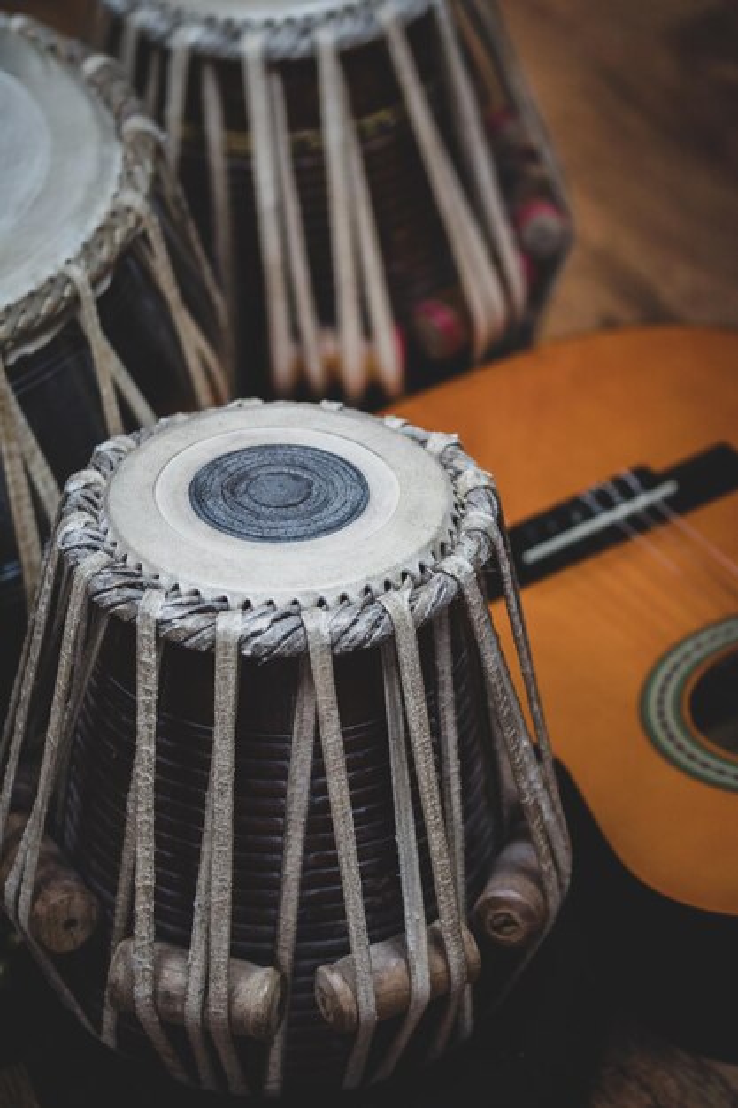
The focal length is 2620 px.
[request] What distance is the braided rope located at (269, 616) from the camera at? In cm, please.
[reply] 97.7
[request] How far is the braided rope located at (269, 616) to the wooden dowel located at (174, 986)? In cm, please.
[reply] 16.2
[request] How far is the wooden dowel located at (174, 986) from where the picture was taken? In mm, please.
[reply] 1032
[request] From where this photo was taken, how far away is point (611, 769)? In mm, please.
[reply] 1204
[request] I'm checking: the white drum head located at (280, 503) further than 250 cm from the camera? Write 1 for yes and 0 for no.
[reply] 0
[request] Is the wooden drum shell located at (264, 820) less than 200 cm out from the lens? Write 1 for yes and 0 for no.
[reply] 1
